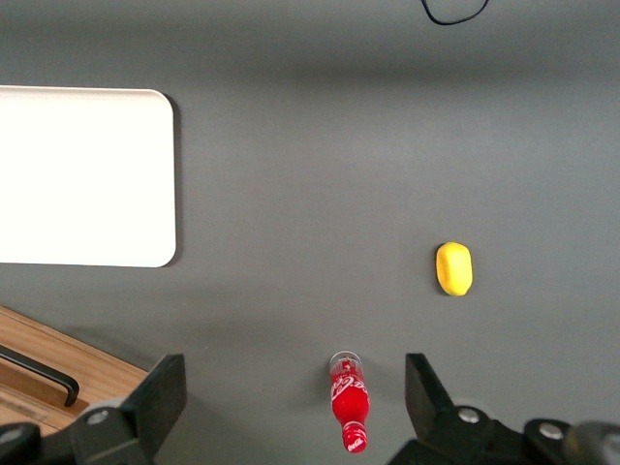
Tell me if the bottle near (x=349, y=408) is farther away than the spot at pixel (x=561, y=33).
Nope

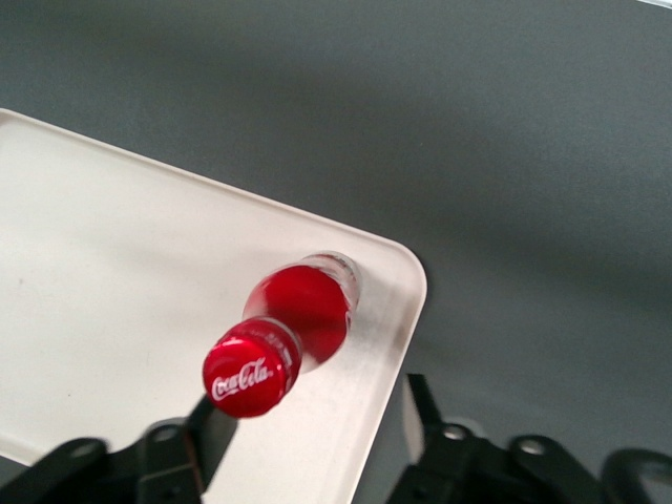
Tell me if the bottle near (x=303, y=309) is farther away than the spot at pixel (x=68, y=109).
Nope

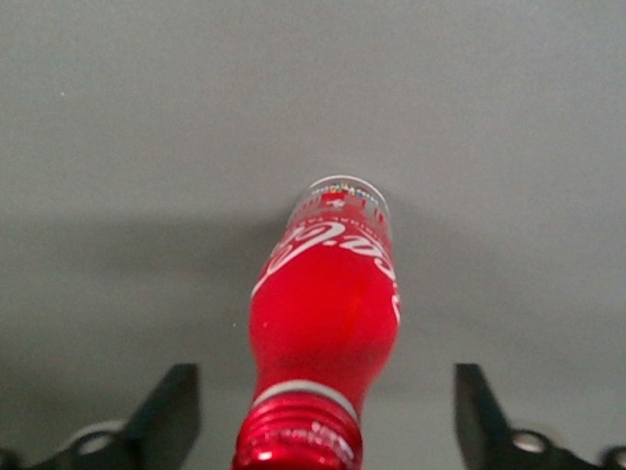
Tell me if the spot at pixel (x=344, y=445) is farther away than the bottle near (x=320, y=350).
Nope

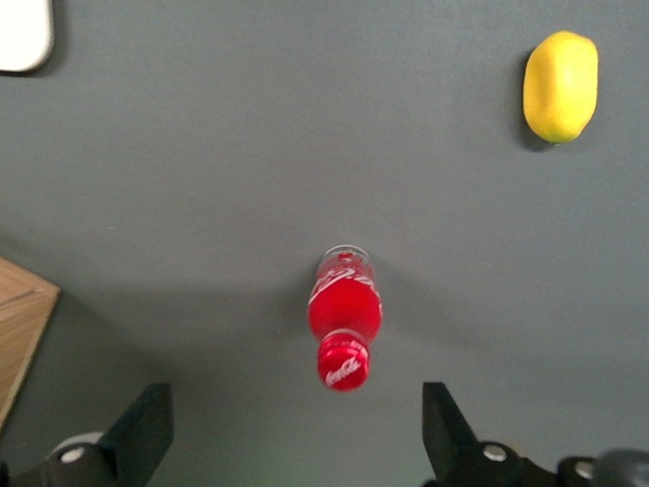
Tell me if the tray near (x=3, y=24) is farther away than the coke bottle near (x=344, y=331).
Yep

